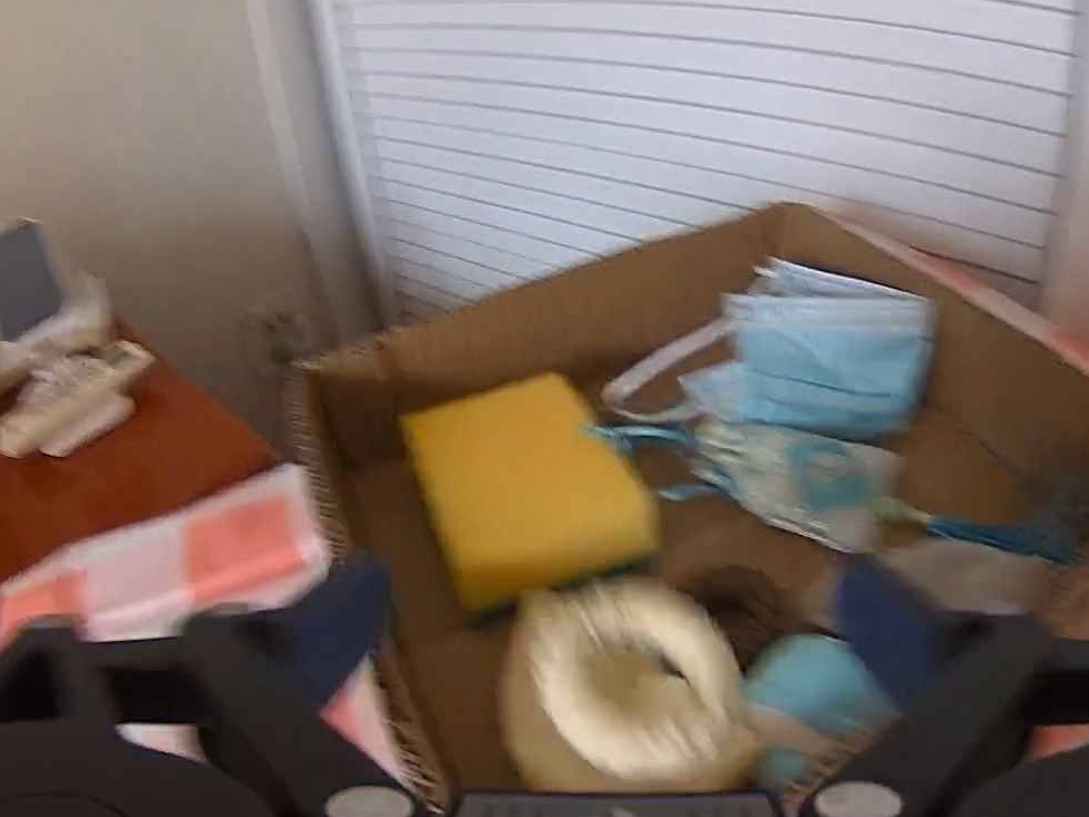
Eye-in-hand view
Of the blue face mask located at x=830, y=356 or the yellow sponge, which one would someone be wrong to call the one on the left in this photo?
Options: the blue face mask | the yellow sponge
the blue face mask
To line the blue face mask up vertically with the yellow sponge in the picture, must the blue face mask slide to the left?
Options: no | yes
yes
From which side should air be blown at the cardboard box located at x=1010, y=410 to move it toward the photo's middle, left or right?
Options: right | left
right
